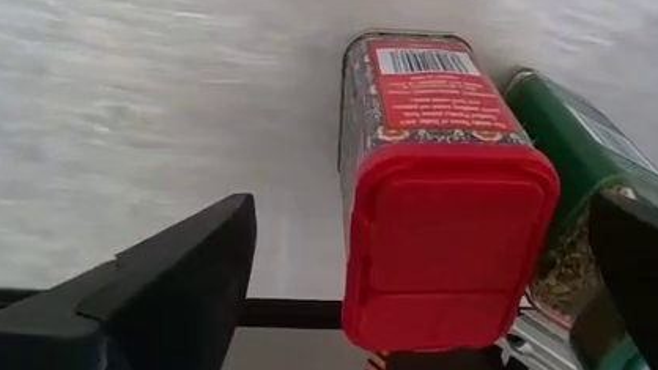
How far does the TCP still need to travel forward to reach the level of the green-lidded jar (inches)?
Along the tool axis, the green-lidded jar sits beyond the tool tip by 0.3 in.
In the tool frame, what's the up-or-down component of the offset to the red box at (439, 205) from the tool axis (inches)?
To bring the jaws onto the red box vertically in the wrist view, the gripper should travel 0.2 in up.
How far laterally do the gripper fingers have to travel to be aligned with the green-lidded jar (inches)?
Laterally, the green-lidded jar lies away from the gripper tips by 1.5 in to the right.
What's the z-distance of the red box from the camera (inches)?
From the viewpoint of this photo, the red box is 4.1 in away.
